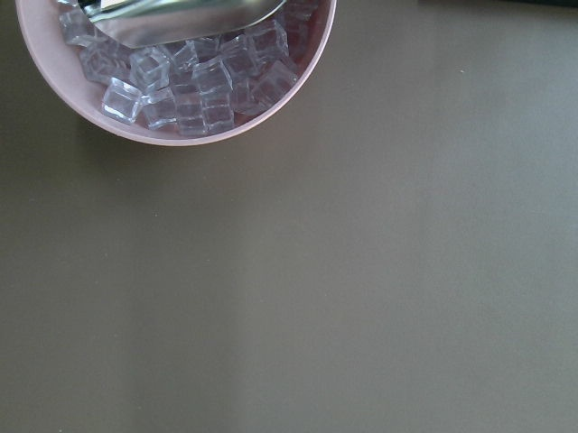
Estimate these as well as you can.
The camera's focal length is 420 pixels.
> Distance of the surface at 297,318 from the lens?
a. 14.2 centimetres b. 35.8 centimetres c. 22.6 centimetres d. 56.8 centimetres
b
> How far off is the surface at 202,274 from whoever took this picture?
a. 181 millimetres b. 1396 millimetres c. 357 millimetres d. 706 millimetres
c
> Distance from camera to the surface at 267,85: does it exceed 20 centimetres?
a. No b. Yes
b
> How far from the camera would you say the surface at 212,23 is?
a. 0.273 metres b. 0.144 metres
a
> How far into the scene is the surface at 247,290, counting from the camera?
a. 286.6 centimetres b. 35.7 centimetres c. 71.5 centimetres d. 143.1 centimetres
b
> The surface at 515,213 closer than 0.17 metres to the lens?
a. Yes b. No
b
